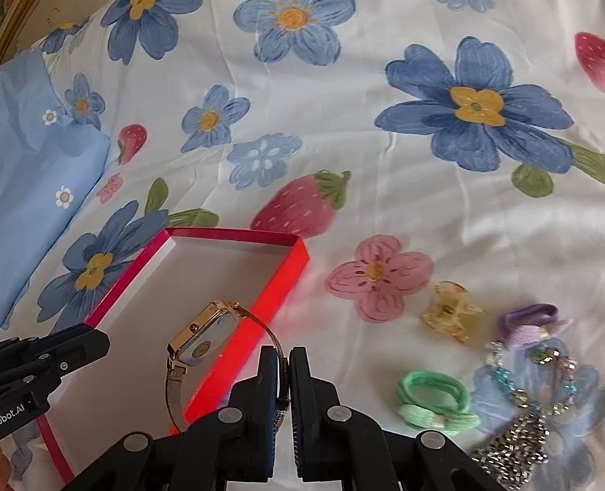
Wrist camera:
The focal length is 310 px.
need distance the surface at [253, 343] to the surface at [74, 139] 70.8 cm
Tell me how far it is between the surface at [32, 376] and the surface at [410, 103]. 48.4 cm
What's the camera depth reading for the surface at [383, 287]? 22.3 cm
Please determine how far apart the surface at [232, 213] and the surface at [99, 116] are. 53.4 cm
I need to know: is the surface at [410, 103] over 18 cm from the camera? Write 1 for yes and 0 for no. 1
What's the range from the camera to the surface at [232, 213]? 38.3 cm
